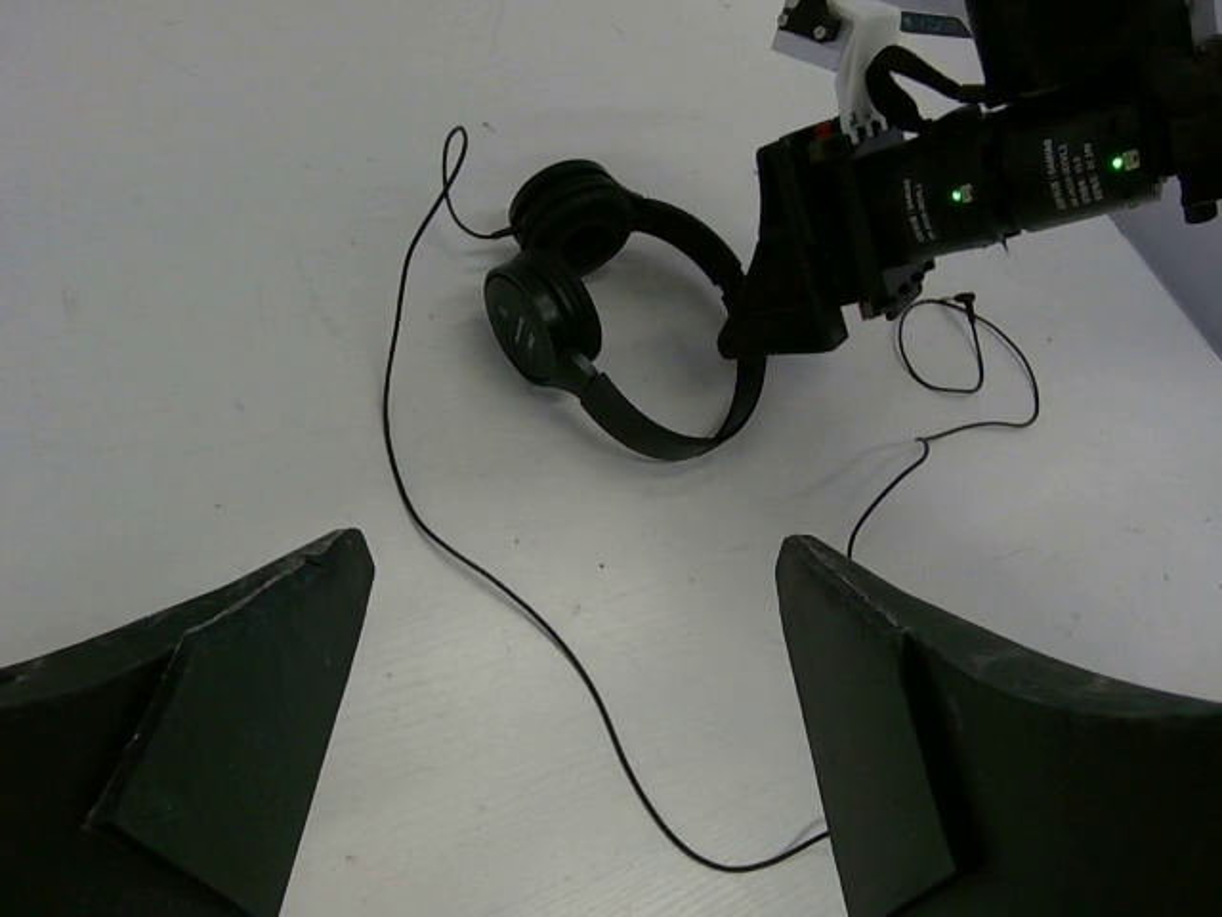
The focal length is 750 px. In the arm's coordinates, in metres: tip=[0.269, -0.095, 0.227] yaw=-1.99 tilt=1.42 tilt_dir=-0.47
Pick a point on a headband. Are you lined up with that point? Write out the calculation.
Headband: pixel (650, 430)
Where the gripper would land if it went straight down: (431, 737)
Gap right in the image ≈ 0.090 m
Gap up in the image ≈ 0.151 m
Image right, in the arm's axes = (cos(yaw), sin(yaw)) = (cos(-1.99), sin(-1.99)) = (-0.407, -0.913)
Image up, in the arm's axes = (-sin(yaw), cos(yaw)) = (0.913, -0.407)
Move = gap right · image right + gap up · image up = 0.090 · (-0.407, -0.913) + 0.151 · (0.913, -0.407) = (0.101, -0.144) m
Target = tip + move = (0.269, -0.095) + (0.101, -0.144) = (0.370, -0.239) m
Distance to move = √(0.101² + (-0.144)²) = 0.176 m
Lined up (within 0.02 m)? 0.176 ≥ 0.02, so no
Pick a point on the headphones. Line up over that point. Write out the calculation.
Headphones: pixel (545, 321)
Where the gripper would land if it went straight down: (431, 737)
Gap right in the image ≈ 0.026 m
Gap up in the image ≈ 0.186 m
Image right, in the arm's axes = (cos(yaw), sin(yaw)) = (cos(-1.99), sin(-1.99)) = (-0.407, -0.913)
Image up, in the arm's axes = (-sin(yaw), cos(yaw)) = (0.913, -0.407)
Move = gap right · image right + gap up · image up = 0.026 · (-0.407, -0.913) + 0.186 · (0.913, -0.407) = (0.159, -0.099) m
Target = tip + move = (0.269, -0.095) + (0.159, -0.099) = (0.428, -0.194) m
Distance to move = √(0.159² + (-0.099)²) = 0.187 m
Lined up before the move (within 0.02 m)? 0.187 ≥ 0.02, so no
